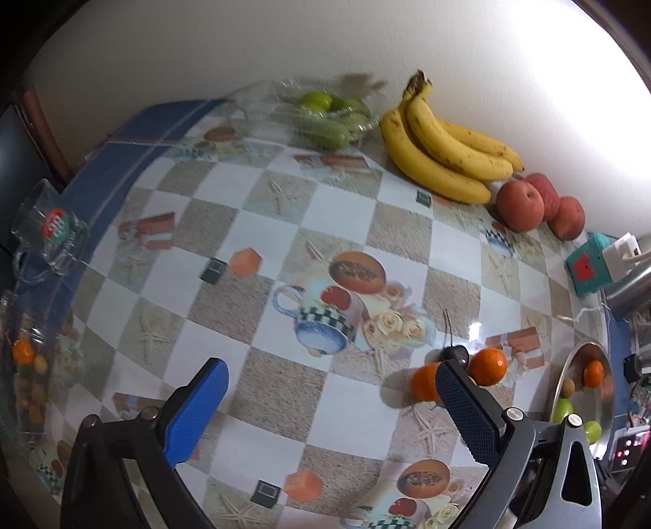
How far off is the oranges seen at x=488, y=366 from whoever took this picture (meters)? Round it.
0.17 meters
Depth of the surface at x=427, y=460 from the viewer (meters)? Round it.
0.17 meters
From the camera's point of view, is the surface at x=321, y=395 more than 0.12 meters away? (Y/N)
Y
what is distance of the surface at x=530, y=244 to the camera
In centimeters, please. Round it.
27 centimeters
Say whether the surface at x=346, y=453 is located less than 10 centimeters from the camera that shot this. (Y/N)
N
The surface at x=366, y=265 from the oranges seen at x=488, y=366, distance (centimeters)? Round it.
15 centimeters
